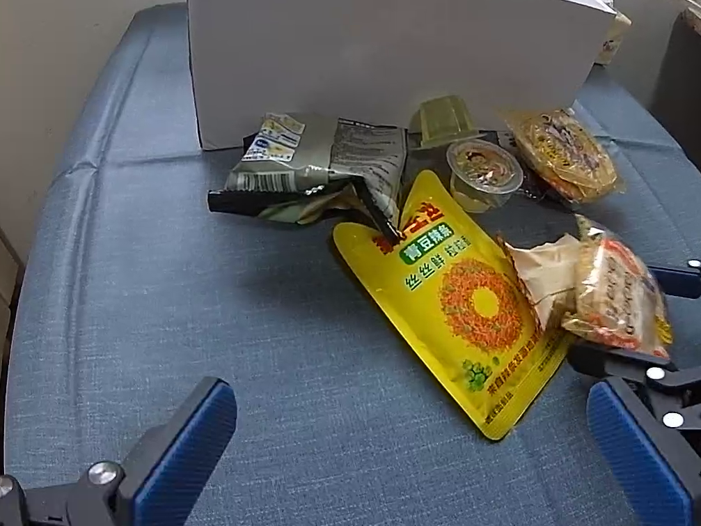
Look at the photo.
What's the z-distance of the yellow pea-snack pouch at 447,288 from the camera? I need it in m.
0.199 meters.
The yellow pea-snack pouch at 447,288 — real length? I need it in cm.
10.5 centimeters.
